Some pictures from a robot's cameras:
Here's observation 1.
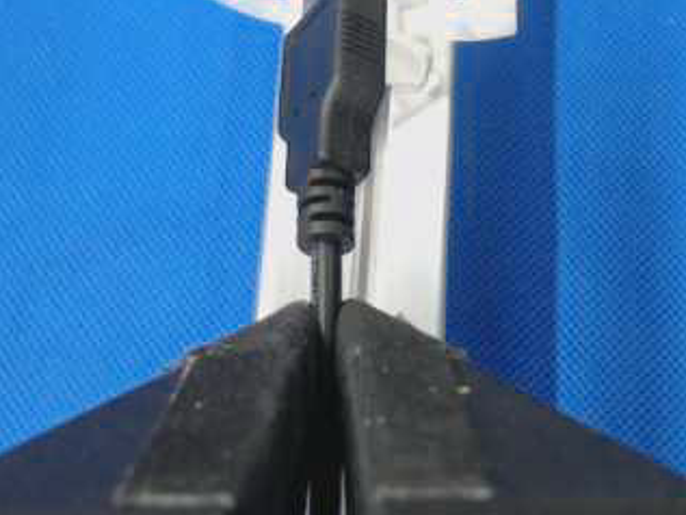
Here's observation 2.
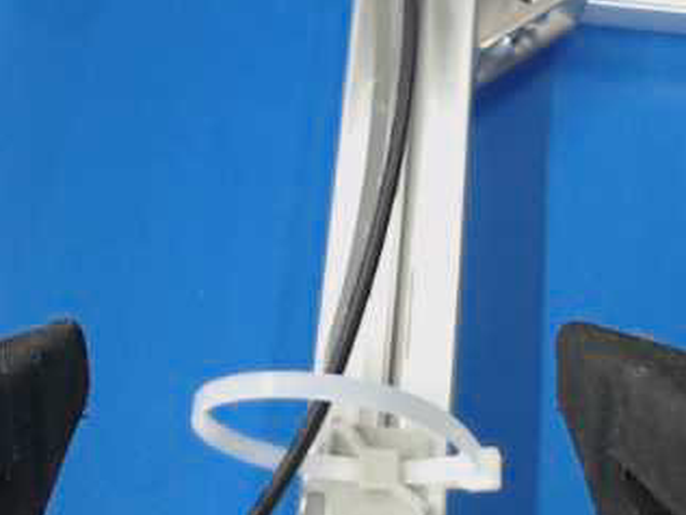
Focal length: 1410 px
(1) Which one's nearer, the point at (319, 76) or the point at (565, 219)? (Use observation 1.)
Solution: the point at (319, 76)
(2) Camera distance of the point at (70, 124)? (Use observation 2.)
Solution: 33.8 centimetres
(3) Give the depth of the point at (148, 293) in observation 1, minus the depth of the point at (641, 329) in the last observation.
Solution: -7.4 centimetres
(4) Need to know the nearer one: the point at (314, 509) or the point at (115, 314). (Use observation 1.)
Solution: the point at (314, 509)
